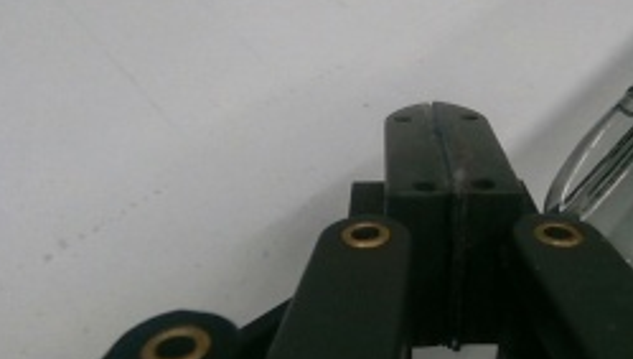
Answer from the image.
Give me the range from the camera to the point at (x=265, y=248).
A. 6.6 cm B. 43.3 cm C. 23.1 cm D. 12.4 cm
D. 12.4 cm
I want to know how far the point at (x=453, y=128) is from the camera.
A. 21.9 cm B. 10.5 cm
B. 10.5 cm
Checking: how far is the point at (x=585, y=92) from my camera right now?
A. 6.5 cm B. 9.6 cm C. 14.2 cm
C. 14.2 cm
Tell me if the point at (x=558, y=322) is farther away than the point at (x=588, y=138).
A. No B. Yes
A. No
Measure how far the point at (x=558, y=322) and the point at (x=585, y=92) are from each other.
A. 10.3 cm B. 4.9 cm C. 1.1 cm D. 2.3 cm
A. 10.3 cm
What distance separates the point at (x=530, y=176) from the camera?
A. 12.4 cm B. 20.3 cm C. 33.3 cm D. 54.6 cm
A. 12.4 cm
